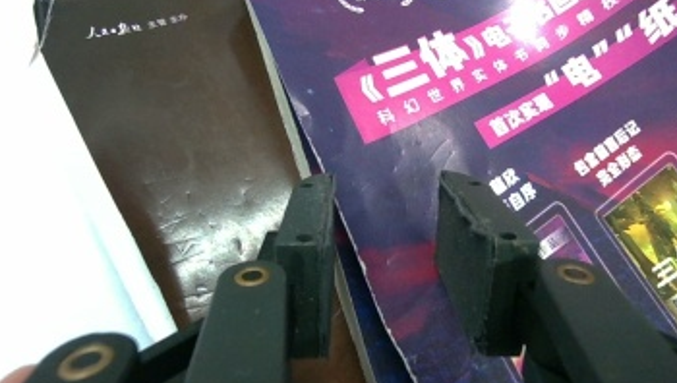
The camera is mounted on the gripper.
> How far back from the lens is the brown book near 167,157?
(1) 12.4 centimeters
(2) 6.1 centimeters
(1)
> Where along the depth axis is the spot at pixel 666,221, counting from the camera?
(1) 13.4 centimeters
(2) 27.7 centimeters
(1)
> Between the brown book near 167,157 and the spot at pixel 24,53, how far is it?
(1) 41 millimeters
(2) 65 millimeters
(2)
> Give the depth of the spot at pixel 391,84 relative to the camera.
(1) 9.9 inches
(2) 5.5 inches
(2)
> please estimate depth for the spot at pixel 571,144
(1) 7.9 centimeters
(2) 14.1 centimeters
(2)
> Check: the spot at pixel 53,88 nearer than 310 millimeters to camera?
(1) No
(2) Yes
(2)
